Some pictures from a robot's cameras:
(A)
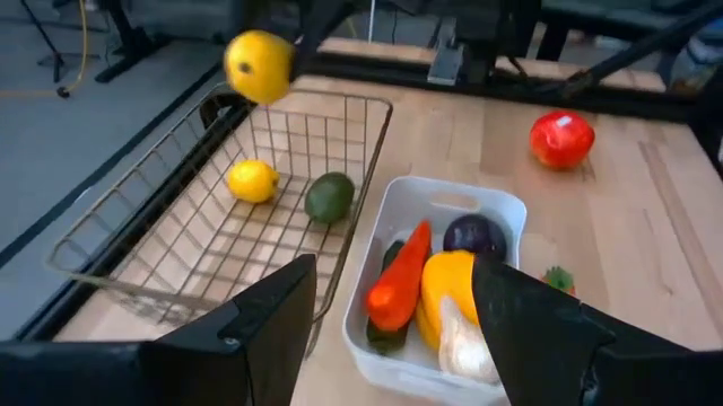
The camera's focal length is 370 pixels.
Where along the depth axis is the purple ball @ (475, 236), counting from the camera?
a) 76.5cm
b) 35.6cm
b
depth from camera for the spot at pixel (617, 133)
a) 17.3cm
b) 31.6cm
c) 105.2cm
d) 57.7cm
d
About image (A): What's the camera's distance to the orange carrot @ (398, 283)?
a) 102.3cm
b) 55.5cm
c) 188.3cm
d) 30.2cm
d
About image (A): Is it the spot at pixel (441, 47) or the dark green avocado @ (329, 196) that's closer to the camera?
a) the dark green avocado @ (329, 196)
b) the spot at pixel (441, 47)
a
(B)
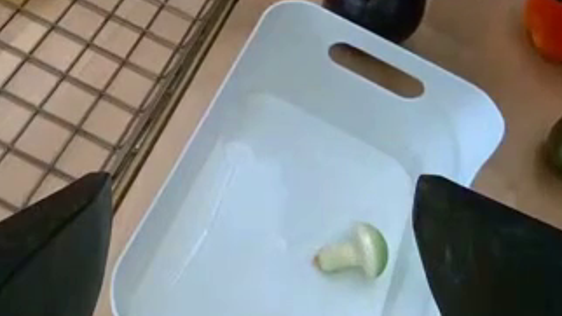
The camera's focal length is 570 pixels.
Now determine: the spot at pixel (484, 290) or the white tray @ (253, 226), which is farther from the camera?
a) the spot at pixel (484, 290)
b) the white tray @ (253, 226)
b
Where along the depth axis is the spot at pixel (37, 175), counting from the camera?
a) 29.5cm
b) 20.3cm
a
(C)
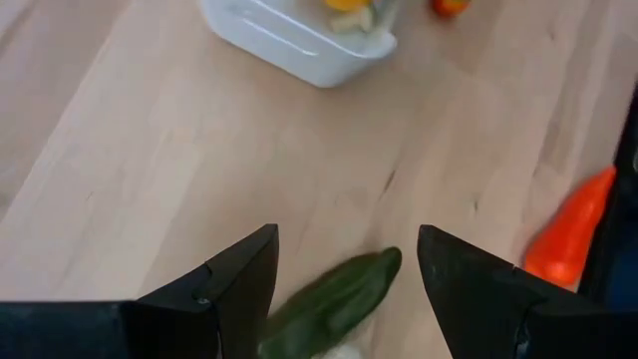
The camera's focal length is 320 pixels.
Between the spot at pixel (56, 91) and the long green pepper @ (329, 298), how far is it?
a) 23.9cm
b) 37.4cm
a
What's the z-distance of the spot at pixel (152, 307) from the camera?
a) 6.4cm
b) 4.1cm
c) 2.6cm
b
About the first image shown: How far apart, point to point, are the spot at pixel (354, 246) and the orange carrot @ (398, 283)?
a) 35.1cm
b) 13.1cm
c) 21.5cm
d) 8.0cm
b
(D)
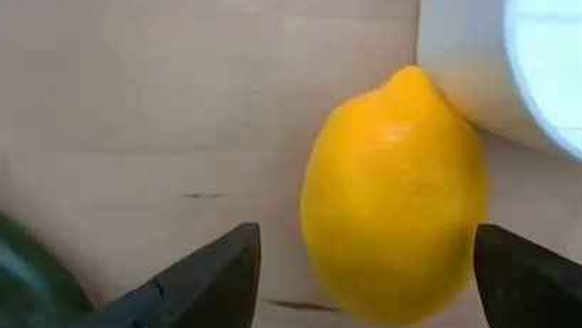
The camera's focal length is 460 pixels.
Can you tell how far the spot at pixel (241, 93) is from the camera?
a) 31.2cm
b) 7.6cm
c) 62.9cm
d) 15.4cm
d
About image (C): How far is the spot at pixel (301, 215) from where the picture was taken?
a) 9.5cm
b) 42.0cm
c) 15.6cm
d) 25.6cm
d
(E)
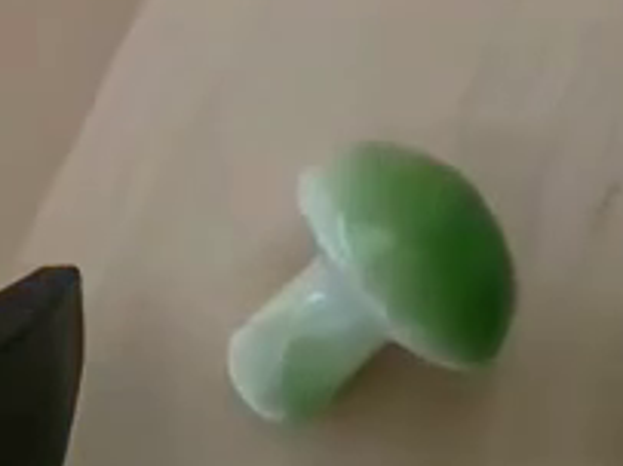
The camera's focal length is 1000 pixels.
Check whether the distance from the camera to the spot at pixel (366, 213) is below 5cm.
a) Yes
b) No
b
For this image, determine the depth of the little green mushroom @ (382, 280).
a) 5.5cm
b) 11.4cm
b
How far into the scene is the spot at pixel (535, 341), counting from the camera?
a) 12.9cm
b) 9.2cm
a
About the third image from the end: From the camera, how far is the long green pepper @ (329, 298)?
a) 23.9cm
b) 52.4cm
a
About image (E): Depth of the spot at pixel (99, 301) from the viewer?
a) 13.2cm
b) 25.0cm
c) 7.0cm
a
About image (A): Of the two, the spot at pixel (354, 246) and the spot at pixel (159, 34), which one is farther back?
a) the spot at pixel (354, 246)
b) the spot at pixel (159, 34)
b
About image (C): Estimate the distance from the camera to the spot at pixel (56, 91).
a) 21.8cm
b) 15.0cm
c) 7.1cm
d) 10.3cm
a
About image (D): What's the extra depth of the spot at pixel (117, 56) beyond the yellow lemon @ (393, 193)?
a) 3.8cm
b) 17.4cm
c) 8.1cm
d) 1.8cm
a
